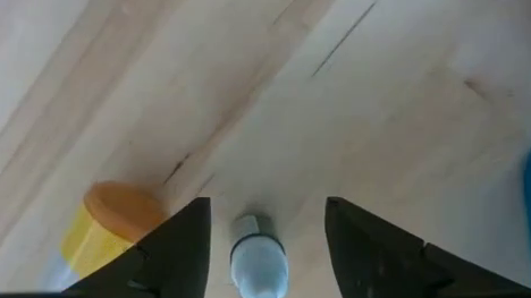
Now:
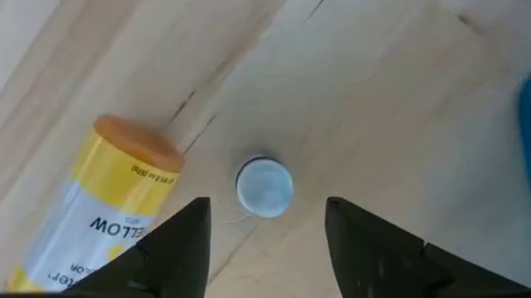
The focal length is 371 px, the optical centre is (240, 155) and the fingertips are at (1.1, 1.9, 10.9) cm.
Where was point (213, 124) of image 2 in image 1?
[211, 183]
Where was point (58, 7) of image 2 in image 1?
[50, 61]
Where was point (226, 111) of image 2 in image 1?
[224, 171]
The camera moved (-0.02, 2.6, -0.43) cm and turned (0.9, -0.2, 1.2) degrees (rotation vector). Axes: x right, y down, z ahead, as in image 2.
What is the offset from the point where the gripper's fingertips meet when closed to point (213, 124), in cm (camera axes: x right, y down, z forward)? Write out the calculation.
Match in image 1: (211, 183)
Lens distortion: small
Without the rotation = (211, 183) rotated by (-0.9, 0.2, -1.2) degrees = (213, 189)
Shift in y = 189 − 124 = 65 px
Pixels from centre = 189 − 155 = 34 px
Depth = (focal length × move down − pixels from centre × move ahead) ÷ shift = (371 × 2.6 − 34 × (-0.43)) ÷ 65 = (964.6 − (-14.62)) ÷ 65 = 979.22 ÷ 65 = 15.1 cm
Right of the camera = (x − centre x) × depth ÷ focal length = (213 − 240) × 15.1 ÷ 371 = -1.1 cm
Down from the camera = (y − centre y) × depth ÷ focal length = (124 − 155) × 15.1 ÷ 371 = -1.3 cm
From the fingertips = (right, down, depth) − fingertips = (-1.1, -1.3, 15.1) − (1.1, 1.9, 10.9) = (-2.2, -3.2, 4.2) cm
Between the fingers? no
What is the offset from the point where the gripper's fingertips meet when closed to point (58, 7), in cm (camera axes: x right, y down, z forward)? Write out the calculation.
Match in image 1: (50, 61)
Lens distortion: small
Without the rotation = (50, 61) rotated by (-0.9, 0.2, -1.2) degrees = (50, 71)
Shift in y = 71 − 7 = 64 px
Pixels from centre = 71 − 155 = -84 px
Depth = (focal length × move down − pixels from centre × move ahead) ÷ shift = (371 × 2.6 − (-84) × (-0.43)) ÷ 64 = (964.6 − 36.12) ÷ 64 = 928.48 ÷ 64 = 14.5 cm
Right of the camera = (x − centre x) × depth ÷ focal length = (58 − 240) × 14.5 ÷ 371 = -7.1 cm
Down from the camera = (y − centre y) × depth ÷ focal length = (7 − 155) × 14.5 ÷ 371 = -5.8 cm
From the fingertips = (right, down, depth) − fingertips = (-7.1, -5.8, 14.5) − (1.1, 1.9, 10.9) = (-8.2, -7.7, 3.6) cm
Between the fingers? no
